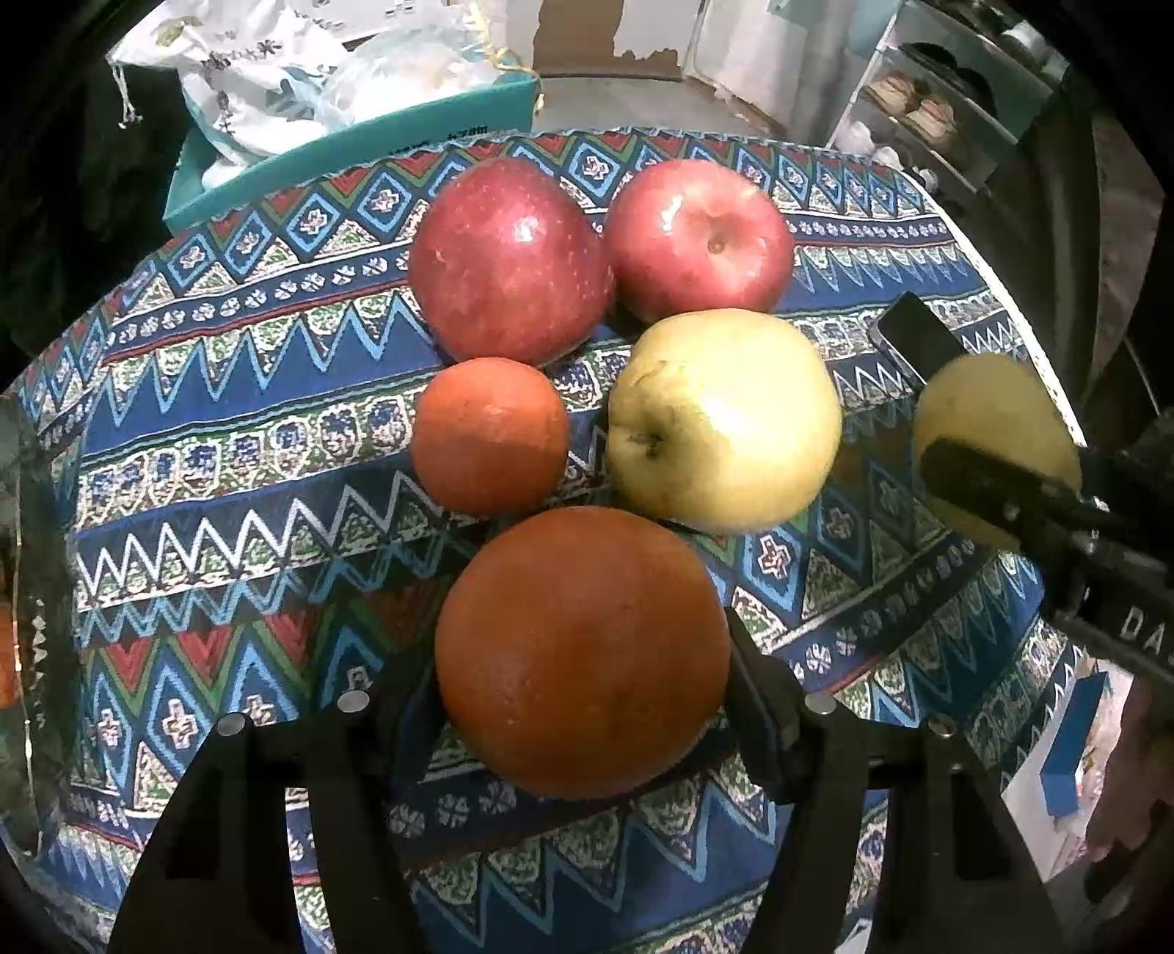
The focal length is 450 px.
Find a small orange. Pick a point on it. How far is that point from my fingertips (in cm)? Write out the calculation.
Where the fingertips would meet: pixel (582, 612), depth: about 13.1 cm
Small orange: pixel (491, 439), depth: about 10.9 cm
Ahead = object depth - fingertip depth = 10.9 - 13.1 = -2.2 cm
Right of the fingertips: about -2.2 cm
Down from the fingertips: about -4.8 cm
Straight-line distance = sqrt(ahead^2 + right^2 + down^2) = sqrt((-2.2)^2 + (-2.2)^2 + (-4.8)^2) = 5.7 cm
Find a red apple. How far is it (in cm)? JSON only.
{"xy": [507, 269], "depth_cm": 10.8}
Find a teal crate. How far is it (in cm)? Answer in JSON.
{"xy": [495, 111], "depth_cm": 28.7}
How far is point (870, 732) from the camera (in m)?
0.07
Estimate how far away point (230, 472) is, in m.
0.12
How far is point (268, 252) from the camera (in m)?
0.15
